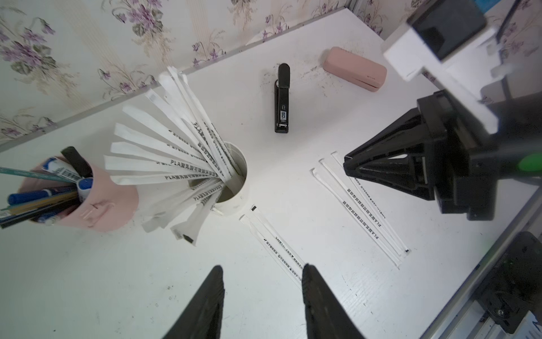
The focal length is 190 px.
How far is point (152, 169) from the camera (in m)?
0.232
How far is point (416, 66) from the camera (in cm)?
13.0
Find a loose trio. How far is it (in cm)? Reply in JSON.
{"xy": [365, 208], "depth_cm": 40.0}
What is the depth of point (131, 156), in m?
0.218
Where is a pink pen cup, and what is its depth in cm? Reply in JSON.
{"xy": [102, 205], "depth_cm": 28.1}
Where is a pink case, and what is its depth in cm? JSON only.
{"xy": [355, 68], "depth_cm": 50.8}
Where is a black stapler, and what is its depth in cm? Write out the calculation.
Pixel: (282, 99)
Edges: (280, 133), (282, 63)
Span in pixels = sqrt((282 - 280)^2 + (133 - 63)^2) = 70 px
Actual span: about 15.5 cm
Depth = focal length * actual span / span in pixels = 190 * 15.5 / 70 = 42.1 cm
